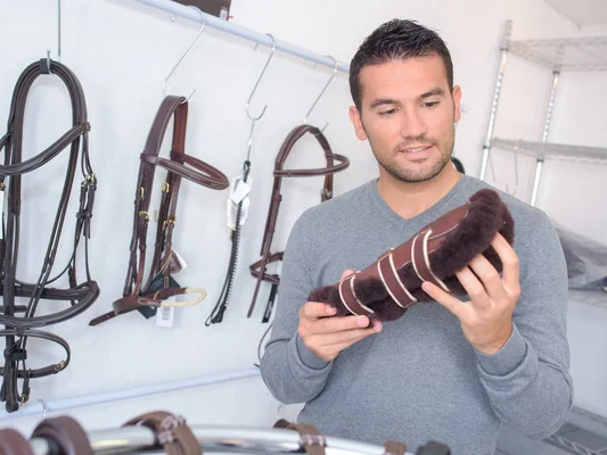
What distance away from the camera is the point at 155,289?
1.31 metres

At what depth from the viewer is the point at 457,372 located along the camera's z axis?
947mm

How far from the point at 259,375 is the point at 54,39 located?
3.26ft

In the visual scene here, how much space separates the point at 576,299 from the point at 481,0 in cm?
110

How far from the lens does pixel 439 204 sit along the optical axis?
101cm

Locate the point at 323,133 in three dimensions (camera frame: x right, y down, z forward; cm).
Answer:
(6, -27, 176)

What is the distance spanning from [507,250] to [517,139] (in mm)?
1907

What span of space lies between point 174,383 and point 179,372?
59 mm

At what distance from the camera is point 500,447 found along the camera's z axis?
181 centimetres

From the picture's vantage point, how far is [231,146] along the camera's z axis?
1518 millimetres

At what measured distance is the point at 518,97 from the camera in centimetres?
246

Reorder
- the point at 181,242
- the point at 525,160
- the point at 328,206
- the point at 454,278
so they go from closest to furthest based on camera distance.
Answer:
the point at 454,278 → the point at 328,206 → the point at 181,242 → the point at 525,160

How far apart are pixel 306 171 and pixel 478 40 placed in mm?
1085

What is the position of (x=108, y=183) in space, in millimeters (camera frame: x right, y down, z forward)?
(-416, -94, 1295)

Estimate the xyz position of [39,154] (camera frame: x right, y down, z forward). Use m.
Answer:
(-0.47, -0.13, 1.07)

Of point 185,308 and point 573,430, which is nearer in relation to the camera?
point 185,308

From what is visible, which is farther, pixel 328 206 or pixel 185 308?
pixel 185 308

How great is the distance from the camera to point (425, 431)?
3.07ft

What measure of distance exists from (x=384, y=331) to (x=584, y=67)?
1.94m

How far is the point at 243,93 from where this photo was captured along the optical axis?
4.97 feet

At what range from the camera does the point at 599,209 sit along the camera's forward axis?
2.38 meters

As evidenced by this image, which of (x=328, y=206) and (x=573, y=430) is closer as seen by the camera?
(x=328, y=206)

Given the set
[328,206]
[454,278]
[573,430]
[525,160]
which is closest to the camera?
[454,278]
